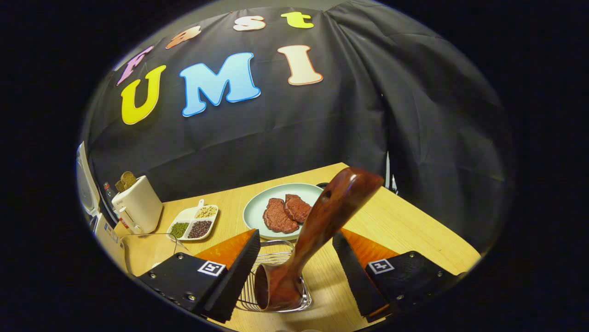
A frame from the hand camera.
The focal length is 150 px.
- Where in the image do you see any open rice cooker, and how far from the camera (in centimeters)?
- I can't find the open rice cooker in this picture.
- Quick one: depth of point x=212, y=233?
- approximately 26.6 centimetres
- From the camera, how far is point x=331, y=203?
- approximately 7.2 centimetres
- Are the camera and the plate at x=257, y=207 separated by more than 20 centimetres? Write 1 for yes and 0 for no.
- 1
